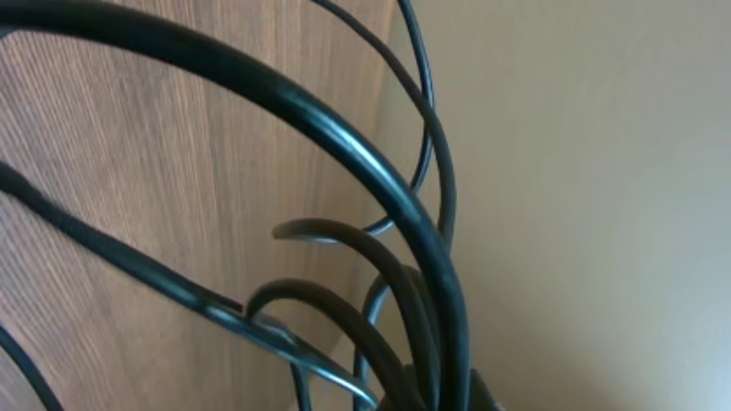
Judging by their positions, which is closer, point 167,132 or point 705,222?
point 167,132

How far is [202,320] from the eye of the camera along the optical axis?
50.0cm

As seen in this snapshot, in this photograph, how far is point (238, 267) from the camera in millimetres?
507

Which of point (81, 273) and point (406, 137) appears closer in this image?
point (81, 273)

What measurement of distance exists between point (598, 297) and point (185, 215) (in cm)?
44.2

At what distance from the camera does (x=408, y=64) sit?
0.57 metres

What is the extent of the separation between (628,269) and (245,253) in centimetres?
37.7

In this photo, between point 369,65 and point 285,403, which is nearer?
point 369,65

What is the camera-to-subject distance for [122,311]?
0.39 m

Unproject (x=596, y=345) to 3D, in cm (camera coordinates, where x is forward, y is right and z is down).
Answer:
(65.3, 27.7, 16.8)

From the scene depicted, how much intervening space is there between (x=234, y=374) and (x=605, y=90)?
0.47m

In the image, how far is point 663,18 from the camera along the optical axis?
0.40 metres

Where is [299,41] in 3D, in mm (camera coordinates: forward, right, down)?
(410, -45, -116)

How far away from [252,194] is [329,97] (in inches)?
4.20

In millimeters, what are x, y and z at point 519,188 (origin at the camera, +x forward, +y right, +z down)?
(584, 162, -18)

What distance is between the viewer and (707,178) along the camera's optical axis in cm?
45.3

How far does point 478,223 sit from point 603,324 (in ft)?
0.60

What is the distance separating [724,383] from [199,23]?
0.61 meters

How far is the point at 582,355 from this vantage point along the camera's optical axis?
679mm

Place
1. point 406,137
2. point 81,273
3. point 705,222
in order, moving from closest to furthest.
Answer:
point 81,273 → point 705,222 → point 406,137

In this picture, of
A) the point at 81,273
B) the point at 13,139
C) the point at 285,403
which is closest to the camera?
the point at 13,139

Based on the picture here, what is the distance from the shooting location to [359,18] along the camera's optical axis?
1.542 feet

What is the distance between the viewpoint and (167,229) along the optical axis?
38.8cm
